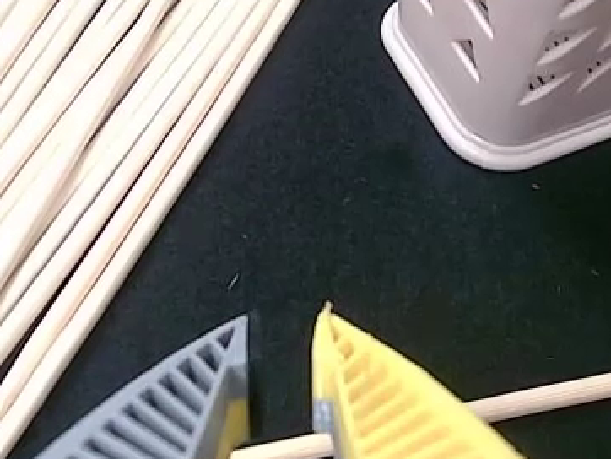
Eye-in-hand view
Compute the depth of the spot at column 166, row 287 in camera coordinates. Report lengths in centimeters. 20.0
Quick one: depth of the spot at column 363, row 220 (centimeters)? 21.1
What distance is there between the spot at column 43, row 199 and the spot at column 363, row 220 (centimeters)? 8.7
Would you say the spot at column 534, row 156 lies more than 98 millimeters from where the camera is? Yes.
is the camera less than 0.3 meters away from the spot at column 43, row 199 Yes.
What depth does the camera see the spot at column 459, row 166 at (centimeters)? 22.0
